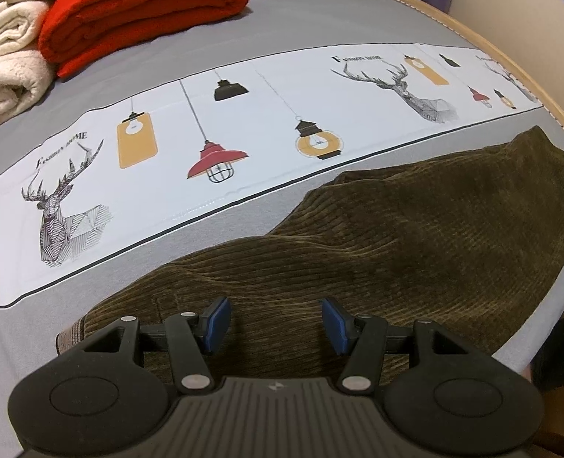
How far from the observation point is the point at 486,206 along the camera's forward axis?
25.0 centimetres

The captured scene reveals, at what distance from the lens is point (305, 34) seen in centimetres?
54.1

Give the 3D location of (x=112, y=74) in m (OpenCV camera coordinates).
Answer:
(-0.386, -0.362, 0.469)

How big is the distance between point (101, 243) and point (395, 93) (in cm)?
51.6

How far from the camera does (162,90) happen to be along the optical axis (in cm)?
41.8

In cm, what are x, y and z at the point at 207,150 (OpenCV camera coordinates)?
(-9.7, -10.3, 34.0)

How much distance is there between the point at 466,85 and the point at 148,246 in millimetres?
732

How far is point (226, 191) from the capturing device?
309 mm

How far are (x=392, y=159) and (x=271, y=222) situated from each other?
7.46 inches

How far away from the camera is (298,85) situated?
1.377ft

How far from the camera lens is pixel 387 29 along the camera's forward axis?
60.8 centimetres

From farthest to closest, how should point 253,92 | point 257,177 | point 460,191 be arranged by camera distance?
point 253,92, point 257,177, point 460,191

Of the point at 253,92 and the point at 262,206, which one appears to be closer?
the point at 262,206

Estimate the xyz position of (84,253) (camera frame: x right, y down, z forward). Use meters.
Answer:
(-0.236, 0.027, 0.265)

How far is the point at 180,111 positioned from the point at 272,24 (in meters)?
0.427

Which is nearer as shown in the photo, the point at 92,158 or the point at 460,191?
the point at 460,191

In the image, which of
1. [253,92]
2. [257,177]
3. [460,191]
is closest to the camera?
[460,191]

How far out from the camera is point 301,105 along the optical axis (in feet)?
1.282

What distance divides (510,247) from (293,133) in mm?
310

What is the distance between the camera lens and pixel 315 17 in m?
0.615

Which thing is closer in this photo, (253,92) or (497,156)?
(497,156)

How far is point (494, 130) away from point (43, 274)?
2.605 ft

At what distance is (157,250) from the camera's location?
0.272 meters
